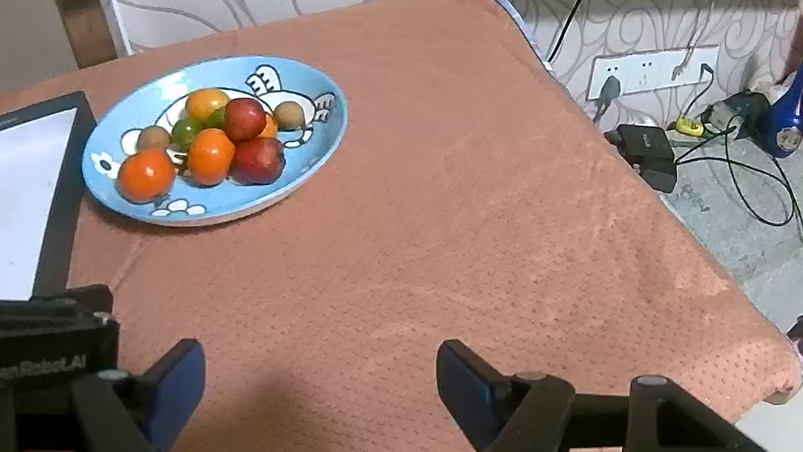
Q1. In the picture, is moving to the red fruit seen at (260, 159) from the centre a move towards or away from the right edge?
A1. away from

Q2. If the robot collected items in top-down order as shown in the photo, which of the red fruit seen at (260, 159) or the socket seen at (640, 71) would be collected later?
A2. the red fruit

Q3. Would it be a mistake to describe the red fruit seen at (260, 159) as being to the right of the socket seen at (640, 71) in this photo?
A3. yes

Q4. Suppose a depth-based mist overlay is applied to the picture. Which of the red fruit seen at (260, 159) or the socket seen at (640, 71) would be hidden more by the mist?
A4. the socket

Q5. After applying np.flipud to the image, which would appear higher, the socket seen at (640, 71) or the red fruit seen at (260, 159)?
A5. the red fruit

